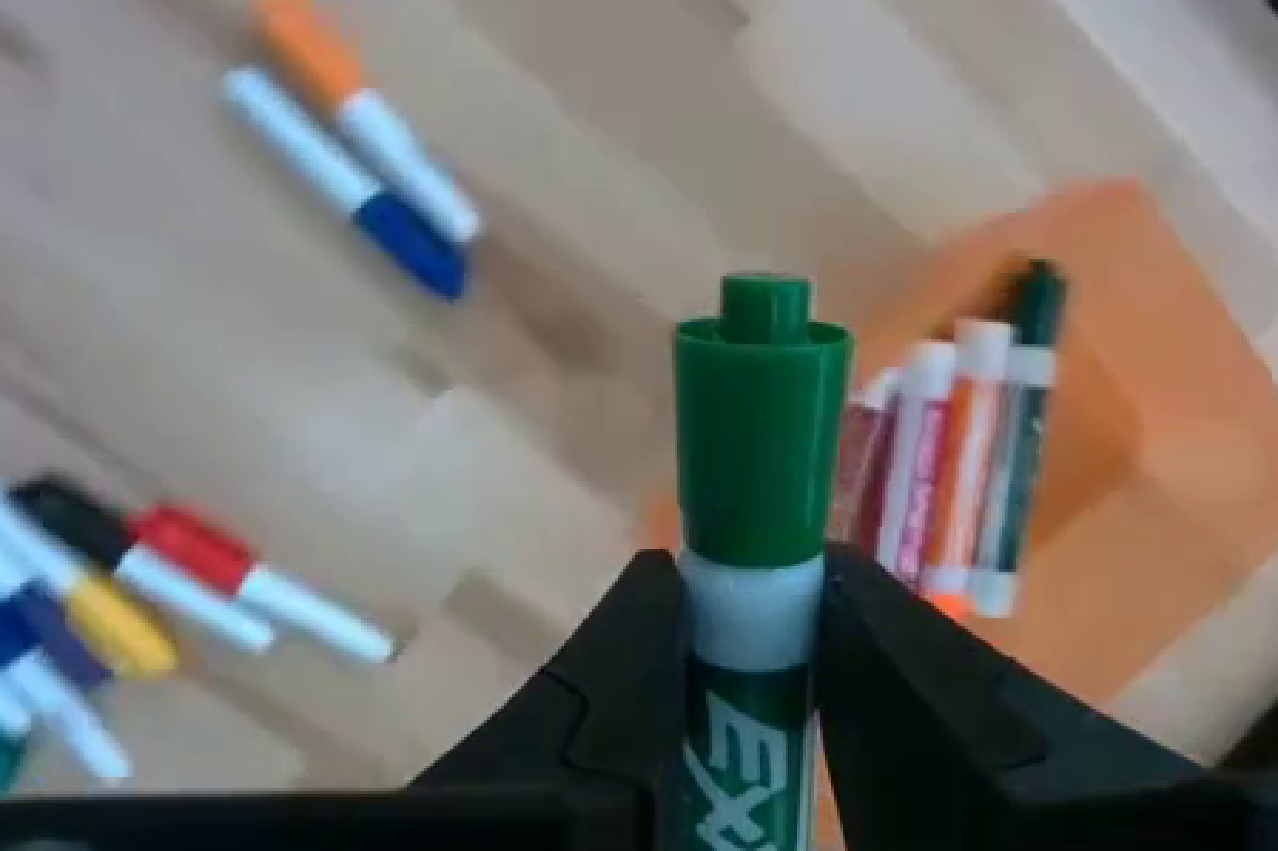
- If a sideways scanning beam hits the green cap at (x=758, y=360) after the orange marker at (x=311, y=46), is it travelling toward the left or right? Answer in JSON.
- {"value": "right"}
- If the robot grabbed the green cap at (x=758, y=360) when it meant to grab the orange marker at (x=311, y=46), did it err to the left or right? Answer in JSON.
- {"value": "right"}
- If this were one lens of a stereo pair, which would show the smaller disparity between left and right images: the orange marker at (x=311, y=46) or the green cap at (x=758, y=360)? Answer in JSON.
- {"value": "the orange marker"}
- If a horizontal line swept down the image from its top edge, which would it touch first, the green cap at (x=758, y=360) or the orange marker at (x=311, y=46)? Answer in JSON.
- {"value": "the orange marker"}
